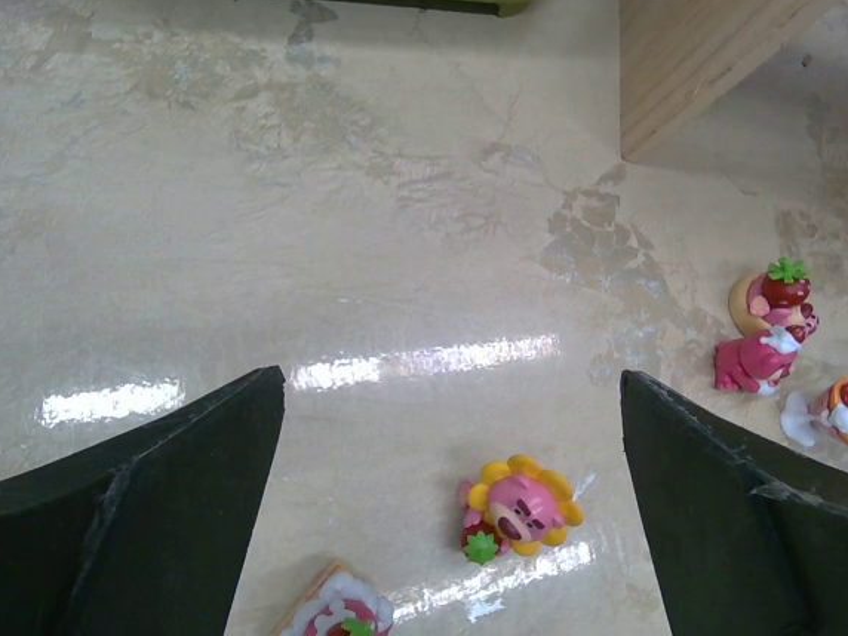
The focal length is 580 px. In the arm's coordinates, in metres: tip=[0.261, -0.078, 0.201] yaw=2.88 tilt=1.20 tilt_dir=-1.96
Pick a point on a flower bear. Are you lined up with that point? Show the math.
Flower bear: pixel (519, 507)
Going straight down, the gripper lands at: (350, 438)
Offset right in the image ≈ 0.079 m
Offset up in the image ≈ -0.035 m
Image right, in the arm's axes = (cos(yaw), sin(yaw)) = (cos(2.88), sin(2.88)) = (-0.966, 0.259)
Image up, in the arm's axes = (-sin(yaw), cos(yaw)) = (-0.259, -0.966)
Move = offset right × image right + offset up × image up = 0.079 × (-0.966, 0.259) + (-0.035) × (-0.259, -0.966) = (-0.067, 0.054) m
Goal = tip + move = (0.261, -0.078) + (-0.067, 0.054) = (0.194, -0.024) m
Distance to move = √((-0.067)² + 0.054²) = 0.086 m
Lined up (within 0.02 m)? 0.086 ≥ 0.02, so no
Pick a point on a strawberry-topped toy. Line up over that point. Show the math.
Strawberry-topped toy: pixel (341, 611)
Going straight down, the gripper lands at: (350, 438)
Offset right in the image ≈ -0.004 m
Offset up in the image ≈ -0.077 m
Image right, in the arm's axes = (cos(yaw), sin(yaw)) = (cos(2.88), sin(2.88)) = (-0.966, 0.259)
Image up, in the arm's axes = (-sin(yaw), cos(yaw)) = (-0.259, -0.966)
Move = offset right × image right + offset up × image up = -0.004 × (-0.966, 0.259) + (-0.077) × (-0.259, -0.966) = (0.024, 0.073) m
Goal = tip + move = (0.261, -0.078) + (0.024, 0.073) = (0.285, -0.005) m
Distance to move = √(0.024² + 0.073²) = 0.077 m
Already lined up (within 0.02 m)? 0.077 ≥ 0.02, so no
